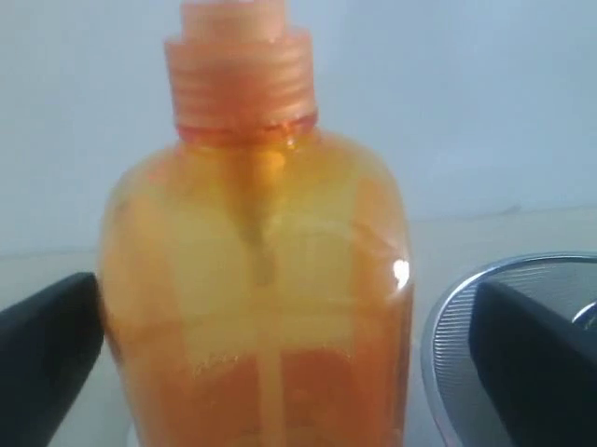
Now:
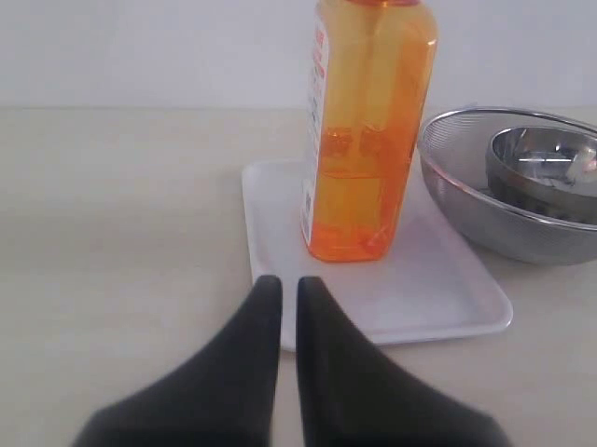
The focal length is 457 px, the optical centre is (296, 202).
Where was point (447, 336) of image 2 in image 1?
out of view
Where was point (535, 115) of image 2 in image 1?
out of view
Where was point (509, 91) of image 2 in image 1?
[563, 186]
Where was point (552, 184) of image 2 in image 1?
out of view
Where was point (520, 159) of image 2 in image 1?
out of view
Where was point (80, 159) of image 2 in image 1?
out of view
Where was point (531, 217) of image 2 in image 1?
out of view
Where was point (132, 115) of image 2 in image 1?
[29, 267]
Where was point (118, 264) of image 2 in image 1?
out of view
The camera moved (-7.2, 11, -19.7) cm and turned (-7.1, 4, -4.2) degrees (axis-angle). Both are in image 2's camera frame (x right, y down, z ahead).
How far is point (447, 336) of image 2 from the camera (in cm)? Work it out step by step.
Match in image 1: out of view, so can't triangulate
Estimated depth ~ 33.6 cm
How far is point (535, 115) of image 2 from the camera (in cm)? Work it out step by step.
Match in image 1: out of view, so can't triangulate
Estimated depth ~ 50.4 cm
